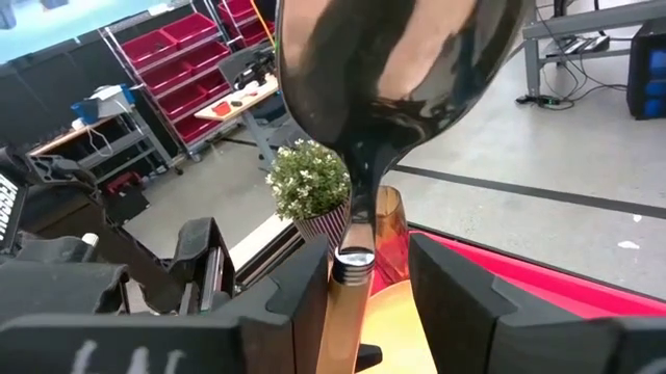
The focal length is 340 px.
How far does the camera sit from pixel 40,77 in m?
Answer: 3.44 m
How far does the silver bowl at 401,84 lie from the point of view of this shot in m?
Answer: 0.10 m
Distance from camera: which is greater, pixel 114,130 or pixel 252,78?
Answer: pixel 114,130
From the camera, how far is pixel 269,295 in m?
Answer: 0.07 m
